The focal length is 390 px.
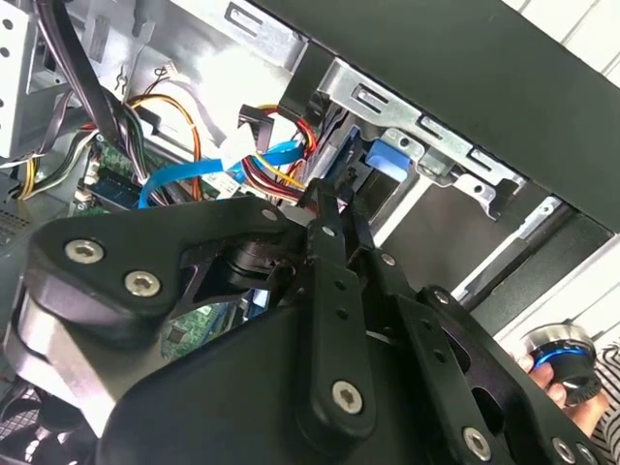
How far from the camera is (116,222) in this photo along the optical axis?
0.259ft

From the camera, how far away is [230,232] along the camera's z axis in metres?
0.097

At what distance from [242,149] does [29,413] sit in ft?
1.090

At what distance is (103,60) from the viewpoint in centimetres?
23.5

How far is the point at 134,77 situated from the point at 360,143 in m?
0.216

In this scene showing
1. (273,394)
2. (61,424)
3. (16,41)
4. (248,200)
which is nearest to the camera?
(273,394)

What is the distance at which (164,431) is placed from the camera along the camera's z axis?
0.173ft

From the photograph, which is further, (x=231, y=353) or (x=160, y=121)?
(x=160, y=121)

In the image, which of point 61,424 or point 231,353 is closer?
point 231,353

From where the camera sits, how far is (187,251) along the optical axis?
3.32 inches

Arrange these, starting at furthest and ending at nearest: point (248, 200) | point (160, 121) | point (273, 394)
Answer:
point (160, 121) → point (248, 200) → point (273, 394)

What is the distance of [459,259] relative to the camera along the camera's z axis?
0.630 ft

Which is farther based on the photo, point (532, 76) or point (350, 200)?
point (350, 200)

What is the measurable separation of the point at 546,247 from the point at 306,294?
4.29 inches

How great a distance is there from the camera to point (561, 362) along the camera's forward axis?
0.366 m

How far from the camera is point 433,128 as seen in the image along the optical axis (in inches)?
5.16

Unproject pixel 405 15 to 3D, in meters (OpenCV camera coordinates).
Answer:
(0.028, -0.063, 0.111)

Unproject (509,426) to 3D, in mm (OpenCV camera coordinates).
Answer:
(46, 45, 87)

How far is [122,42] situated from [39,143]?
79mm

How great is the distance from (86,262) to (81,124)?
248mm

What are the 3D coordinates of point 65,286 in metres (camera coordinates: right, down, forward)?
(-0.040, 0.009, 0.063)

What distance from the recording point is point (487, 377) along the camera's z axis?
98 mm

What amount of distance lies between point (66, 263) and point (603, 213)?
0.164m
